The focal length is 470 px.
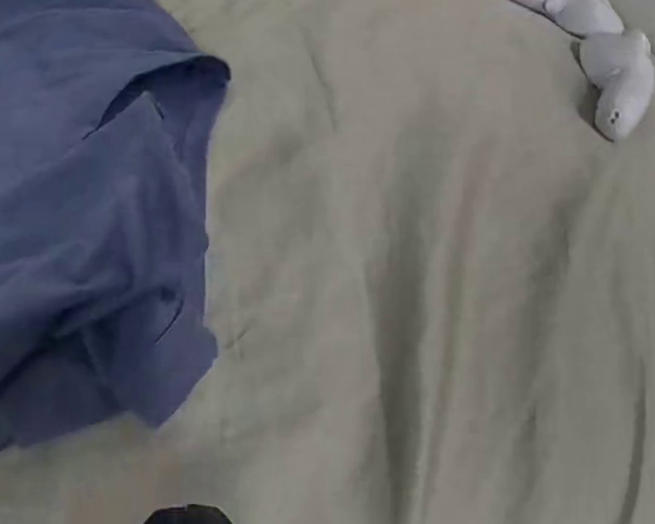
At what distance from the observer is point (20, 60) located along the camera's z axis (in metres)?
0.257

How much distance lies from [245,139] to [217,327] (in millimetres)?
104

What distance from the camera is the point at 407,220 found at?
212 mm

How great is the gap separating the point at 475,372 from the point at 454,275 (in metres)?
0.042

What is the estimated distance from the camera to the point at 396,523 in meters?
0.140

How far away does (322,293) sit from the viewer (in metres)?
0.186

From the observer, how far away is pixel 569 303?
0.657 ft

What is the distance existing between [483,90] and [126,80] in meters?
0.215

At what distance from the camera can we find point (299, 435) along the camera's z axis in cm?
15.3

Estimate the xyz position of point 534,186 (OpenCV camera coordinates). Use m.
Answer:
(0.111, -0.041, 0.240)

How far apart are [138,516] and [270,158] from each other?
0.550 feet

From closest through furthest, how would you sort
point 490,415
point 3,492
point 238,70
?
1. point 3,492
2. point 490,415
3. point 238,70

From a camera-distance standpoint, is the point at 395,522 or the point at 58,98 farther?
the point at 58,98

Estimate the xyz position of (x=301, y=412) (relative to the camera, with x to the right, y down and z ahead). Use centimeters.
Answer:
(-0.8, 5.2, 15.8)

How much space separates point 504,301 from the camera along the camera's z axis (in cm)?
19.5

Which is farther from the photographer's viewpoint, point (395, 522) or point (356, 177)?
point (356, 177)

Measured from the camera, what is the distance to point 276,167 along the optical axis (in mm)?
222

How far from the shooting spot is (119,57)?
10.05 inches

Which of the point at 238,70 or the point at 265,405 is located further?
the point at 238,70

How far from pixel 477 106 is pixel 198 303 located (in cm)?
20.4

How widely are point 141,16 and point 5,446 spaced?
10.96 inches

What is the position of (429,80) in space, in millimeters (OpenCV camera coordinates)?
(67, -111, 282)

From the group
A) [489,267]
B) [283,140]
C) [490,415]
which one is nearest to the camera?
[490,415]
